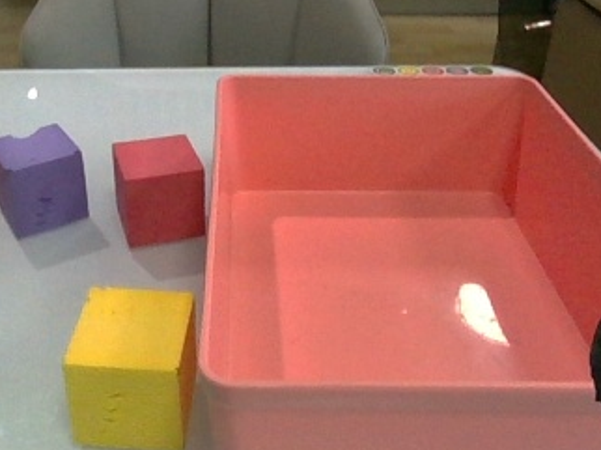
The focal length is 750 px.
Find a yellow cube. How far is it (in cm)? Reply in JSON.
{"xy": [131, 350], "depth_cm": 37.9}
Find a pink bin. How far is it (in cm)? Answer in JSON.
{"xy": [426, 243], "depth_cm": 56.2}
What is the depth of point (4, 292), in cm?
52.6
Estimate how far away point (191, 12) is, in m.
1.067
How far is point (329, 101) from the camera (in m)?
0.590
